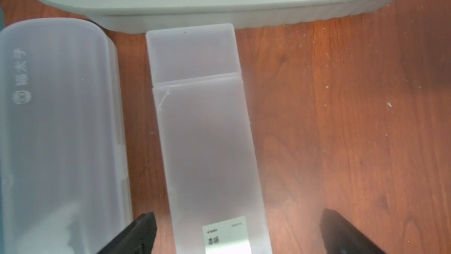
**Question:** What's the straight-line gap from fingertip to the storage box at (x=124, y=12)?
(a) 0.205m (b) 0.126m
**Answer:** (b)

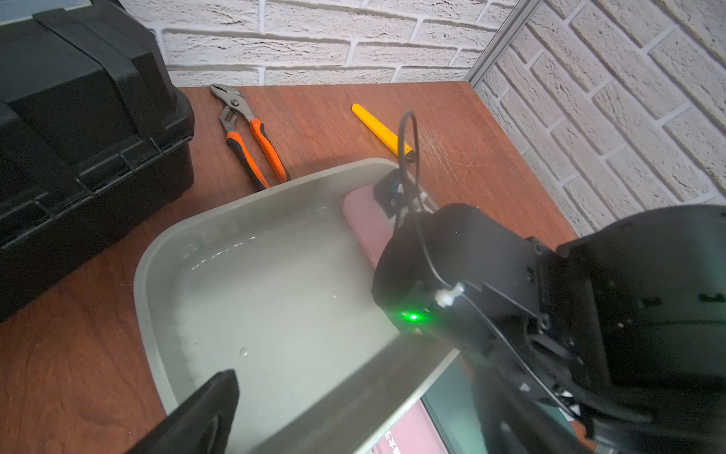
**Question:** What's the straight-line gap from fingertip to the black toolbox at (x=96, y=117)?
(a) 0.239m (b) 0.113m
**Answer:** (a)

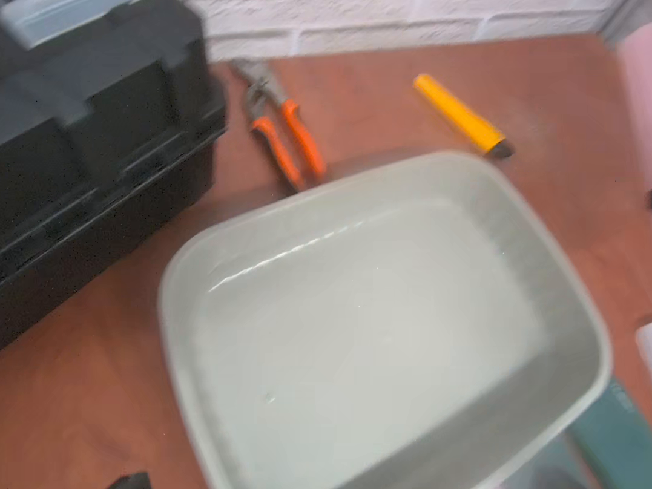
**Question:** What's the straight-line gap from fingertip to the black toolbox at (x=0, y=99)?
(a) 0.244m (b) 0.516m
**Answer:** (a)

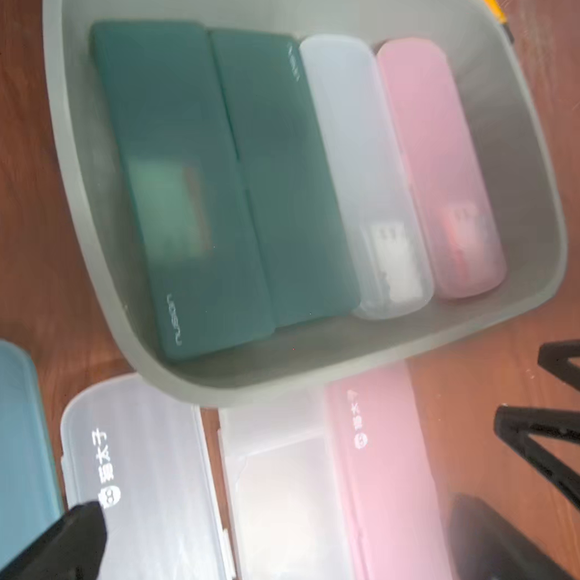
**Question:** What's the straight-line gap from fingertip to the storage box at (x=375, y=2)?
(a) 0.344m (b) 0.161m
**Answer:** (a)

